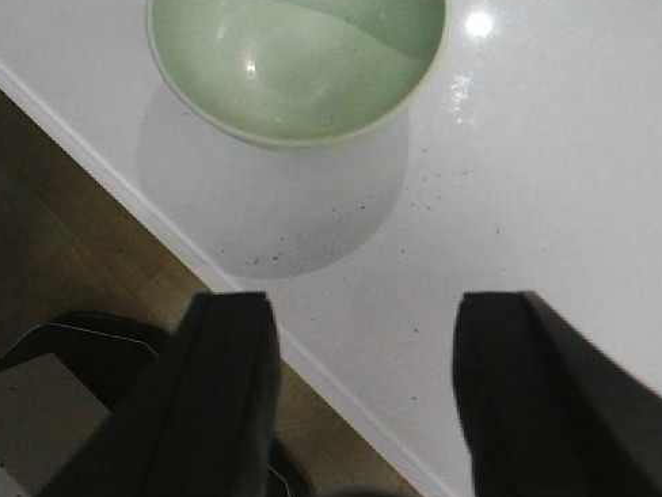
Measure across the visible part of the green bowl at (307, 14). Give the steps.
Real size: about 12.9 cm
Endpoints: (148, 14), (444, 14)
Size in the image = 444 - 148 = 296 px
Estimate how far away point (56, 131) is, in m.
0.341
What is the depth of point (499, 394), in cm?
8.8
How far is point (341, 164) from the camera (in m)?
0.334
